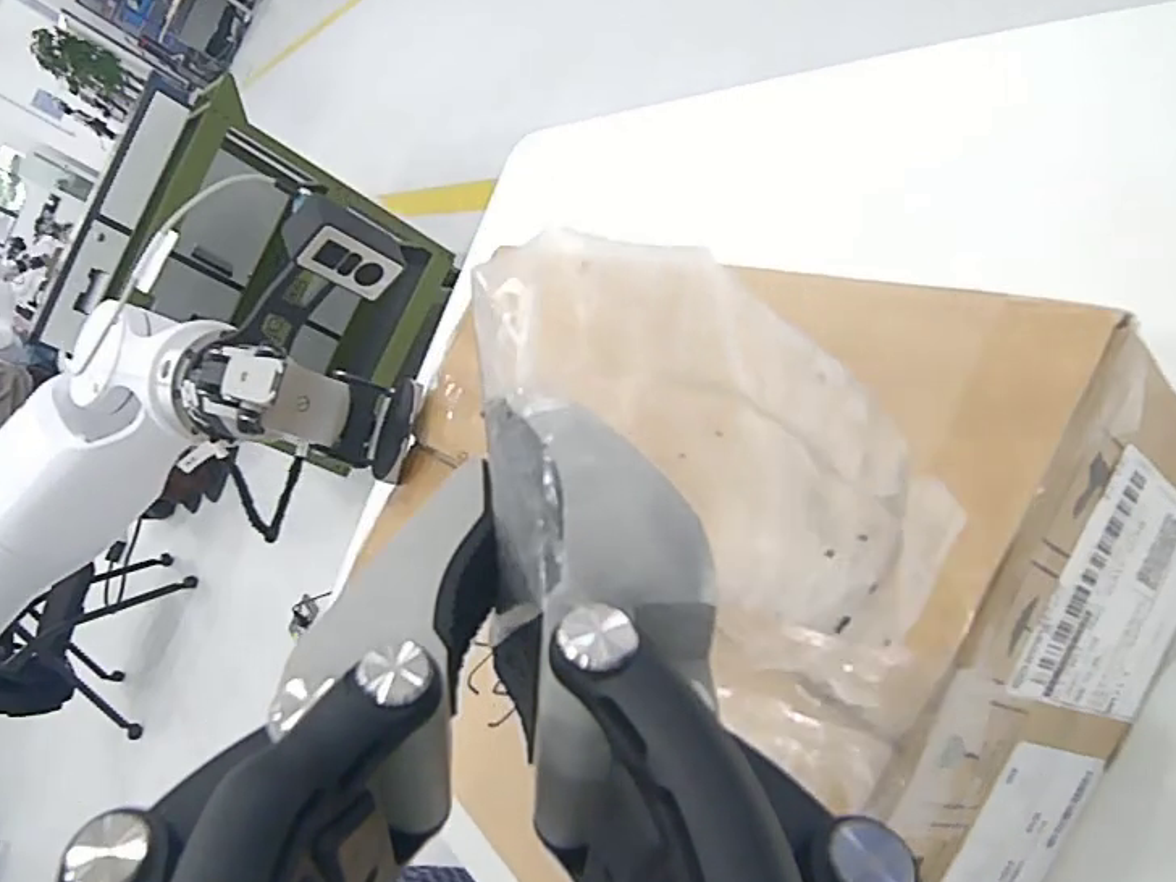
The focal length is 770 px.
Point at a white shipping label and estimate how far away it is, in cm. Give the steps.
Position in the image: (1099, 642)
Edges: (1068, 706), (1174, 488)
Span in pixels = √((1174 - 1068)² + (706 - 488)²) = 242 px
True span ≈ 7.6 cm
Distance from the camera = focal length · true span / span in pixels = 770 · 7.6 / 242 = 24.2 cm
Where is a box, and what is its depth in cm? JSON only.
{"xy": [1092, 493], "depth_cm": 19.9}
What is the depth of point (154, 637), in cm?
288.1
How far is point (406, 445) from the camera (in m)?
0.45
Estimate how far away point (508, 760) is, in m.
0.31
